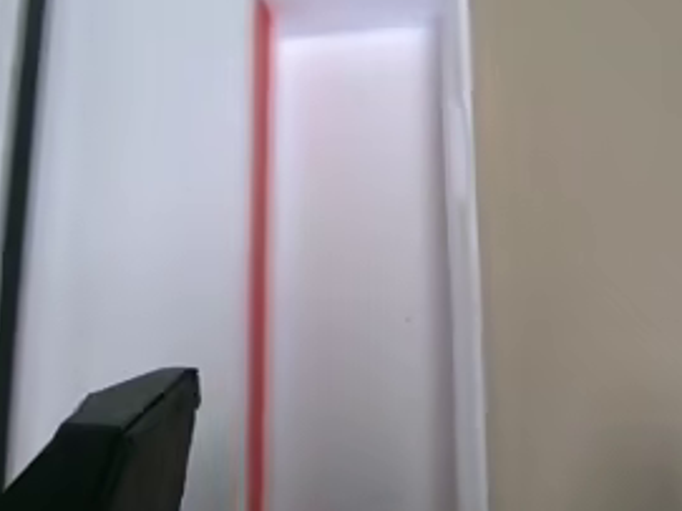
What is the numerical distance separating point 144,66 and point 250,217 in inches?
1.63

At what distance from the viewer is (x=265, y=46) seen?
0.679 ft

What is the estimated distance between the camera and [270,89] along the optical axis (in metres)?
0.204

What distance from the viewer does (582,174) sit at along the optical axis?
19.1 centimetres

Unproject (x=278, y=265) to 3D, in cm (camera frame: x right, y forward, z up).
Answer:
(-1.2, 19.0, -0.2)

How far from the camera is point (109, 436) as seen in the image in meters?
0.098

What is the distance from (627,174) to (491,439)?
0.188 feet

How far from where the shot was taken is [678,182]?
188 mm

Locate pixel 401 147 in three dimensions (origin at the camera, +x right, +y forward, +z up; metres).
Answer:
(0.012, 0.195, 0.020)

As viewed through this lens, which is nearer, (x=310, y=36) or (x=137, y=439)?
(x=137, y=439)

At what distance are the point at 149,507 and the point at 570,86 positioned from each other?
130 mm

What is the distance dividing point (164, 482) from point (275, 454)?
0.070 m

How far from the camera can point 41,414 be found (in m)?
0.184

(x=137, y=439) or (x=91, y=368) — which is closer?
(x=137, y=439)

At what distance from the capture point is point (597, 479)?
169 millimetres

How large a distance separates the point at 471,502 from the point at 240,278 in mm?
59

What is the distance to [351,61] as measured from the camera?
0.669ft

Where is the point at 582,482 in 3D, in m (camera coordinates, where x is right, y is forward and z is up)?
(0.042, 0.169, -0.040)

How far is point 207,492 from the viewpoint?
6.84 inches

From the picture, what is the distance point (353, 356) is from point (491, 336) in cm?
2.6
